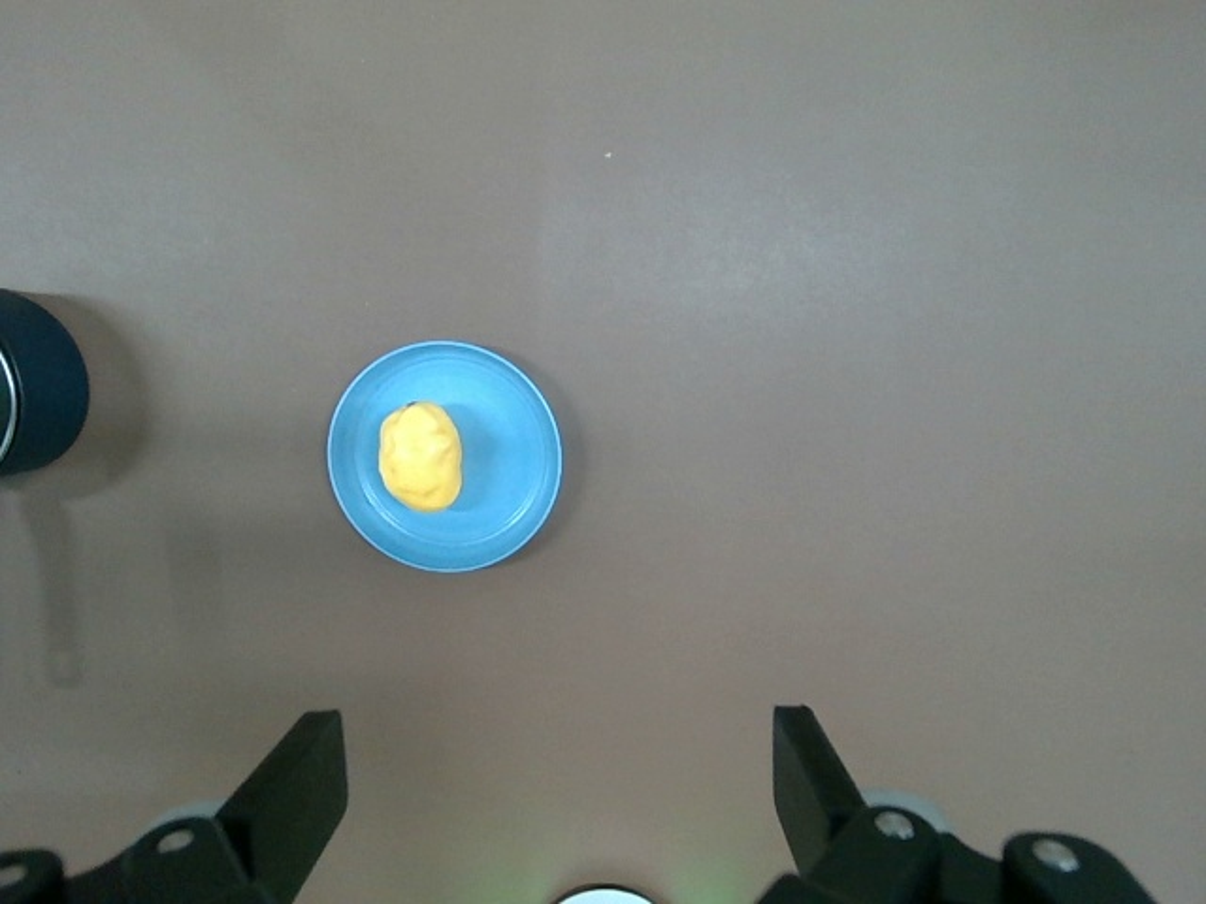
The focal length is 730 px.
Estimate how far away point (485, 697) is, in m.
0.675
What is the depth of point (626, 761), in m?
0.686
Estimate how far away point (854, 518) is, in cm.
64.6
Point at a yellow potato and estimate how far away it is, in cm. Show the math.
Position in the image: (421, 441)
Opposite edges: (420, 402), (420, 511)
Size in the image = 511 − 402 = 109 px
Actual size ≈ 9.0 cm
Distance = focal length × actual size / size in the image = 730 × 9.0 / 109 = 60.3 cm
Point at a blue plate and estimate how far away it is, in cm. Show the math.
Position in the image: (496, 405)
Opposite edges: (328, 456), (560, 456)
Size in the image = 560 − 328 = 232 px
Actual size ≈ 19.7 cm
Distance = focal length × actual size / size in the image = 730 × 19.7 / 232 = 62.0 cm
